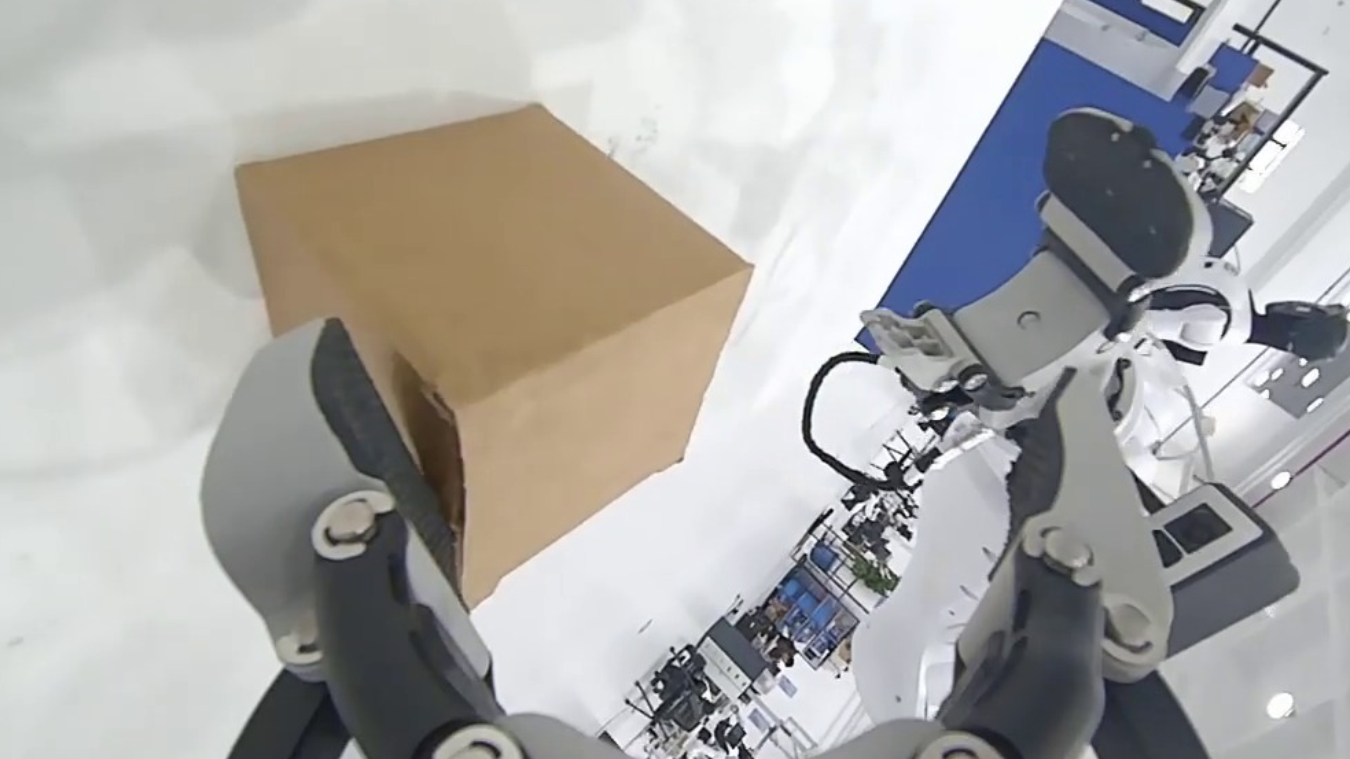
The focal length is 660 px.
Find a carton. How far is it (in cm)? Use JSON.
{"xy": [504, 294], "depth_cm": 12.8}
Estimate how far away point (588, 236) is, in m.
0.147
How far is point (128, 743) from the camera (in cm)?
22.0
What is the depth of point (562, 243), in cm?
14.2
